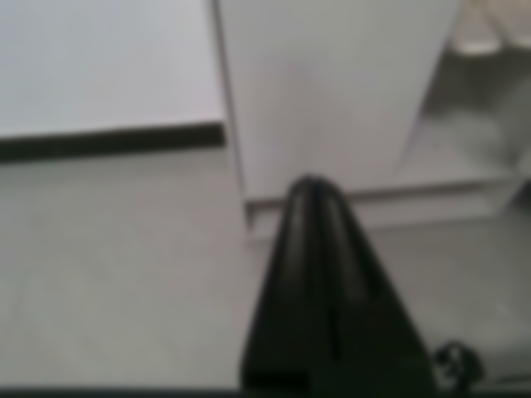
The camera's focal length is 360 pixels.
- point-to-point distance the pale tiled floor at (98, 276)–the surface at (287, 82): 45.3 centimetres
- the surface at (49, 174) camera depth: 72.5 centimetres
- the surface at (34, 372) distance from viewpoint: 52.2 centimetres
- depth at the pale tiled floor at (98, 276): 60.7 centimetres
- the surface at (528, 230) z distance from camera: 65.1 centimetres
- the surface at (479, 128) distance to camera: 59.8 centimetres
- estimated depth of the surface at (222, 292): 58.9 centimetres
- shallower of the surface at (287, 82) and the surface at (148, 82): the surface at (287, 82)
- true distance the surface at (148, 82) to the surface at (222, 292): 38.2 centimetres
